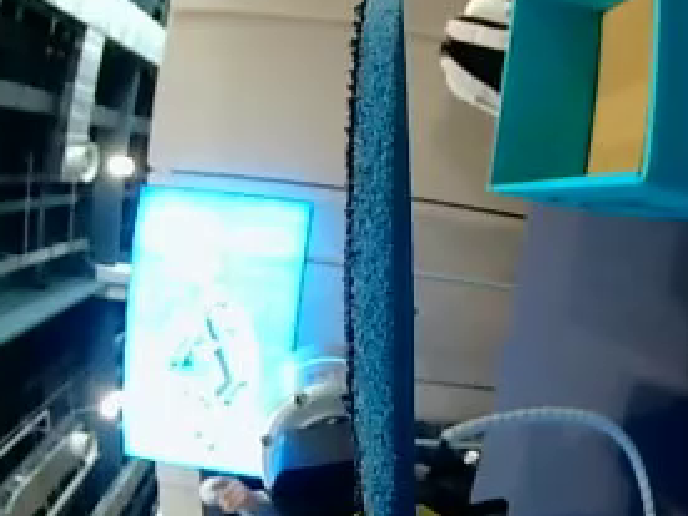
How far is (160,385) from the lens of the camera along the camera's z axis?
184.7cm

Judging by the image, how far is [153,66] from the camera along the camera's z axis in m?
5.98

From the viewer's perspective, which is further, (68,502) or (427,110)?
(68,502)

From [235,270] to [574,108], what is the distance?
1421 mm

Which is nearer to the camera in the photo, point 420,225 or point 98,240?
point 420,225

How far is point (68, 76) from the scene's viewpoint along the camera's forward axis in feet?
17.07

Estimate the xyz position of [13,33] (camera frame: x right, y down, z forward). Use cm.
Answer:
(-351.4, -244.1, 438.2)

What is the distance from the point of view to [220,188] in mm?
2003

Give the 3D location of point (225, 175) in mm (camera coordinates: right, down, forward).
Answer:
(-463, -325, 2003)

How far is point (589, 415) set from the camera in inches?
21.63

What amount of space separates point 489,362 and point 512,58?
1718 mm

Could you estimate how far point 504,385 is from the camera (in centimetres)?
88.3

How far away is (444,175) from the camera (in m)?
2.01

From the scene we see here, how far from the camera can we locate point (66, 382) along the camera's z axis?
19.601 ft

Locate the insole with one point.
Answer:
[382,277]

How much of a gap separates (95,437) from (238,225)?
5828mm

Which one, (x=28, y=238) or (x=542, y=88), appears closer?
(x=542, y=88)

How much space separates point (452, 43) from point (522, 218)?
0.79 m
